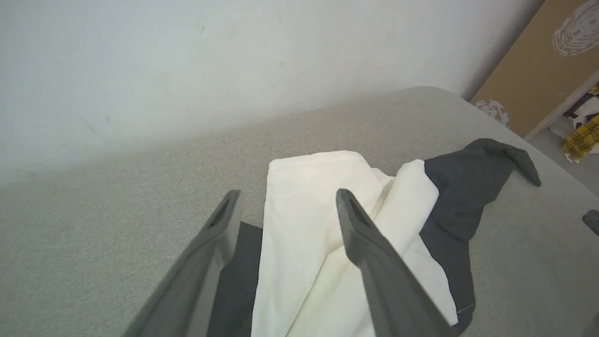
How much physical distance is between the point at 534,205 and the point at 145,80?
660 mm

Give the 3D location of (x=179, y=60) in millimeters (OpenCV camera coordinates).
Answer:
(-195, -170, 377)

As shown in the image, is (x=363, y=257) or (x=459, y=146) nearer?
(x=363, y=257)

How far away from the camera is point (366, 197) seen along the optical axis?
0.280 m

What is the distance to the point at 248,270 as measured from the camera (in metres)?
0.231

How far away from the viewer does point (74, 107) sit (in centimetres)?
35.6

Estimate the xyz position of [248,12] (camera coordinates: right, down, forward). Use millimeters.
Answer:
(-80, -246, 370)

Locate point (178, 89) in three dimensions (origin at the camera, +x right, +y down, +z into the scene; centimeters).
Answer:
(-21.5, -13.2, 41.2)

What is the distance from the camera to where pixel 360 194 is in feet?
0.934

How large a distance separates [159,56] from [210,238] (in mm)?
393

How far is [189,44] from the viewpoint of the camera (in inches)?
14.41

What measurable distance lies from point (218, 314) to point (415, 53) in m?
0.730

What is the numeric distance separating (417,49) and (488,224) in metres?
0.510

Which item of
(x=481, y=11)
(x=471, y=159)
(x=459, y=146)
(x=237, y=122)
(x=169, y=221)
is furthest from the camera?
(x=481, y=11)

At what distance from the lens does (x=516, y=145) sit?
1.520 feet

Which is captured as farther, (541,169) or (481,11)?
(481,11)

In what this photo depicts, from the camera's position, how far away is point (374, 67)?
0.595 meters

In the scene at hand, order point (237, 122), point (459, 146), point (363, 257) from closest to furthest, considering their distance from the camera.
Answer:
point (363, 257), point (459, 146), point (237, 122)

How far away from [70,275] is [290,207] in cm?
22.7

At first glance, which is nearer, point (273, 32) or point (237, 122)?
point (273, 32)

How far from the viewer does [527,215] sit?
0.333 meters

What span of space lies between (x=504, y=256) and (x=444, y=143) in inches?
7.81

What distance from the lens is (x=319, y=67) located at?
518 millimetres
